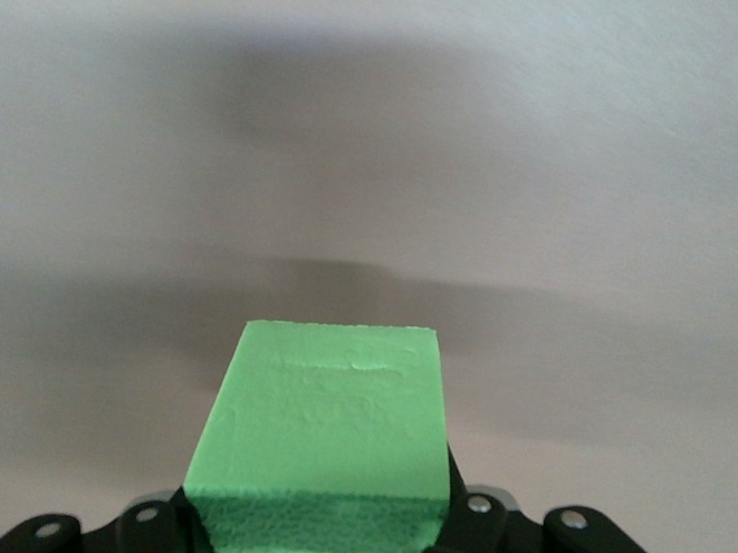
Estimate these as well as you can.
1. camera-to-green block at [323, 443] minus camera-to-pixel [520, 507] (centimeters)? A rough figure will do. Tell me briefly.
Something like -14 centimetres.
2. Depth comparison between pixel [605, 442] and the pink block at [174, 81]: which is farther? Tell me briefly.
This photo doesn't show any pink block.
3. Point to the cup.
No cup in view, so I can't say.
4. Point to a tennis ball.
I can't find the tennis ball in this picture.
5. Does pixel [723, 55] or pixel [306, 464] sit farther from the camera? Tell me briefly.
Pixel [723, 55] is the farther one.
